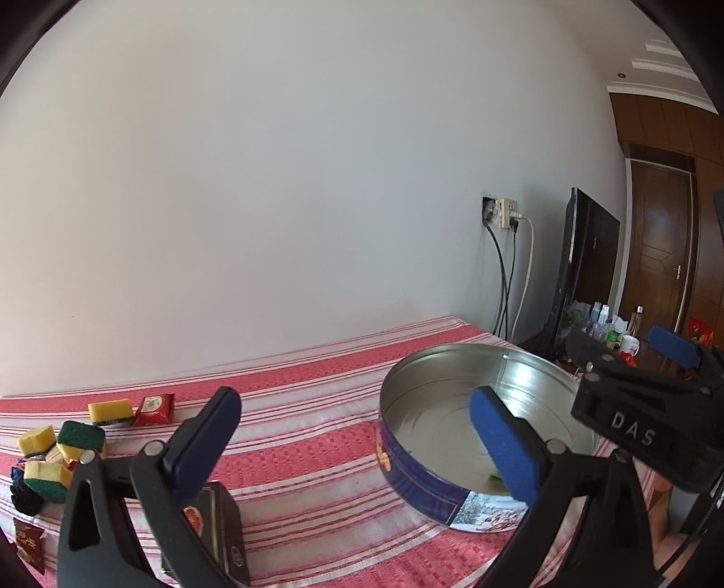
Compute the depth of the surface at column 253, row 377 in camera coordinates.
[A] 0.411 metres
[B] 0.196 metres
[A]
The surface at column 273, row 381 — depth?
[A] 0.405 metres
[B] 0.225 metres
[A]
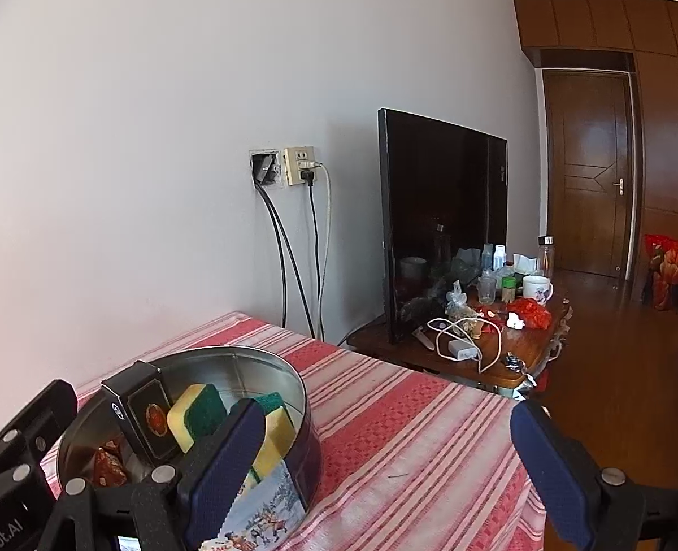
Compute the depth of the surface at column 548, row 208 in camera coordinates.
[A] 1.410 metres
[B] 2.939 metres
[B]
The surface at column 536, row 230 — depth?
[A] 5.529 metres
[B] 2.895 metres
[B]
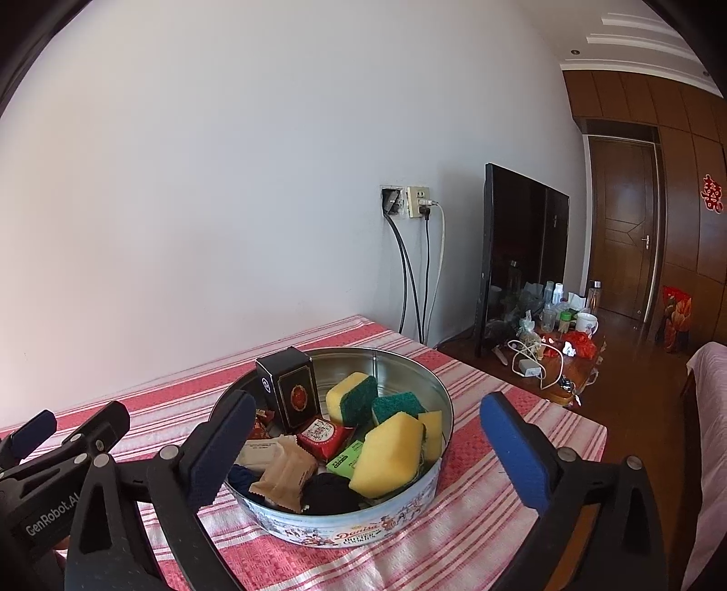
Compute the depth of the surface at column 533, row 473 in camera coordinates.
[A] 0.060 metres
[B] 0.105 metres
[A]
The surface at column 459, row 127 — depth?
[A] 0.273 metres
[B] 0.383 metres
[C] 0.752 metres
[D] 0.537 metres
[C]
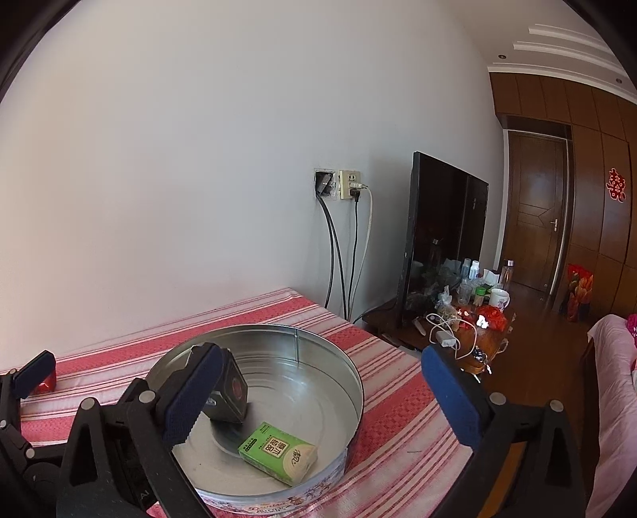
Compute the depth of the surface at column 348, row 266 in camera coordinates.
[A] 0.387 metres
[B] 0.784 metres
[C] 0.095 metres
[D] 0.191 metres
[B]
The surface at column 253, row 79 — depth?
[A] 0.242 metres
[B] 0.415 metres
[B]
